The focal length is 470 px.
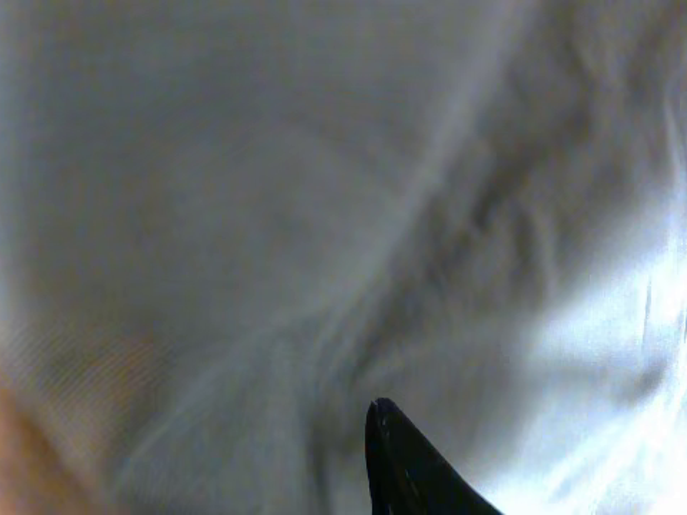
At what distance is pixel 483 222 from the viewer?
0.14 metres

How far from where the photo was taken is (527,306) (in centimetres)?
15.2

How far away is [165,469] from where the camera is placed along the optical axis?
9.7 cm

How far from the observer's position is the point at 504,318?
148mm

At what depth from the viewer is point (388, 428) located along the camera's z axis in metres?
0.08

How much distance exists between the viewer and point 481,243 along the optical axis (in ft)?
0.46

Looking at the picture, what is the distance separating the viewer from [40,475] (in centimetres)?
8.4
